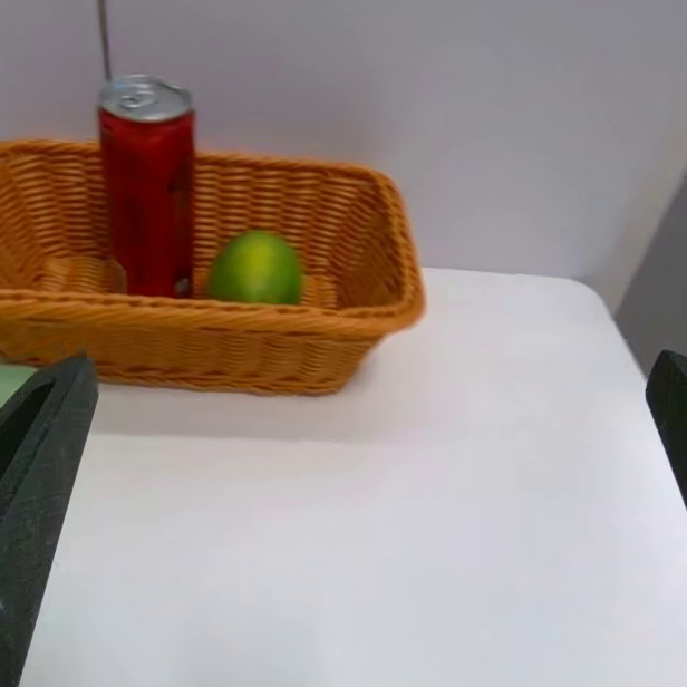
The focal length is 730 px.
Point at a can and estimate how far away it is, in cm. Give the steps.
Location: (145, 104)
Endpoints: (105, 186), (192, 186)
Size in pixels = 192 - 105 = 87 px
Actual size ≈ 5.2 cm
Depth = focal length × actual size / size in pixels = 730 × 5.2 / 87 = 43.6 cm
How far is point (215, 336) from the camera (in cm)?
41.8
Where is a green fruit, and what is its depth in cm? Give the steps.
Location: (253, 277)
Endpoints: (213, 264), (302, 268)
Size in pixels = √((302 - 213)² + (268 - 264)²) = 89 px
Actual size ≈ 5.7 cm
Depth = focal length × actual size / size in pixels = 730 × 5.7 / 89 = 46.8 cm
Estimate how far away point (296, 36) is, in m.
0.476
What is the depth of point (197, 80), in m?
0.491
